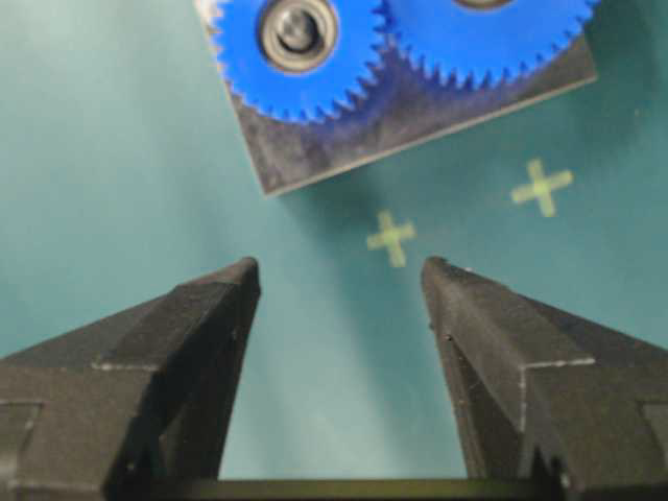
**Question:** Which is closer: the surface at 217,240, the surface at 501,109?
**Answer:** surface at 501,109

**Question:** How far is the surface at 399,278 from me, looking through this camera in centimeters?
**Answer:** 31.2

**Question:** Tell me the distance from the camera to the surface at 266,444. Give it in centimeters.
**Answer:** 32.9

**Question:** Would you say the surface at 160,231 sits under 73 cm away from the camera? Reply YES or NO.
**Answer:** YES.

**Question:** What is the true 3D distance from the surface at 266,444 to the surface at 501,109 in centimeters?
**Answer:** 18.9

**Question:** How far does the surface at 179,214 lie from the point of view of this shot in centimeters?
**Answer:** 32.5

**Question:** At what distance from the camera does the surface at 466,173 appear in centimeters?
**Answer:** 30.2

